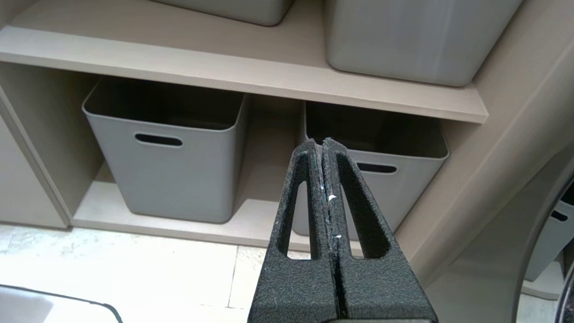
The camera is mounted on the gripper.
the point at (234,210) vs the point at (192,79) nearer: point at (192,79)
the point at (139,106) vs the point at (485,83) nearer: point at (485,83)
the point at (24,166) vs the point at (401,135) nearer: point at (24,166)
